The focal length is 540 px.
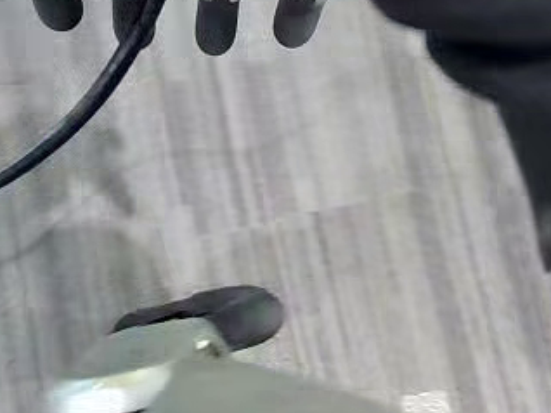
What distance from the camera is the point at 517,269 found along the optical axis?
698 millimetres

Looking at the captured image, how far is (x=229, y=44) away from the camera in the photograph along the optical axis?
20.8 cm

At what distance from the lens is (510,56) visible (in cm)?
9.1

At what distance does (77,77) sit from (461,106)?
1.491 ft

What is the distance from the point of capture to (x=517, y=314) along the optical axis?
2.279ft

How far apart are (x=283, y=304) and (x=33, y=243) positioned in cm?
28.5

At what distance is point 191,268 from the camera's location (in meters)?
0.600

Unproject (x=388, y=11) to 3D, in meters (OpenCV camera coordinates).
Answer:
(0.019, -0.033, 0.095)

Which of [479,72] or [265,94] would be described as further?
[265,94]

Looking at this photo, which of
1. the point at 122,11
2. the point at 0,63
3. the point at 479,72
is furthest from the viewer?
the point at 0,63

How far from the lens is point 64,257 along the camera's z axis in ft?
1.854

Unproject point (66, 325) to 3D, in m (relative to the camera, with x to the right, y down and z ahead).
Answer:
(-0.224, 0.129, 0.561)

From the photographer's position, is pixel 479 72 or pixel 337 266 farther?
pixel 337 266

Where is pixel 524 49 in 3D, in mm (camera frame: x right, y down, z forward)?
(37, -24, 89)

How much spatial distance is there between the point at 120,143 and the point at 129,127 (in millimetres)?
21

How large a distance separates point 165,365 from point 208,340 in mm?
58

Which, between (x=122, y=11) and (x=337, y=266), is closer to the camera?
(x=122, y=11)

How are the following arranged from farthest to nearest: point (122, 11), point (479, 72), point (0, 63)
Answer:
1. point (0, 63)
2. point (122, 11)
3. point (479, 72)

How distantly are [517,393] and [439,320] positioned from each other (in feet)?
0.395

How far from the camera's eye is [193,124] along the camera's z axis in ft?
1.993

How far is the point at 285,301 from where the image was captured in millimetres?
622

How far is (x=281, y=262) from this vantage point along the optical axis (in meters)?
0.623

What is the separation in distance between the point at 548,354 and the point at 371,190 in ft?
0.910
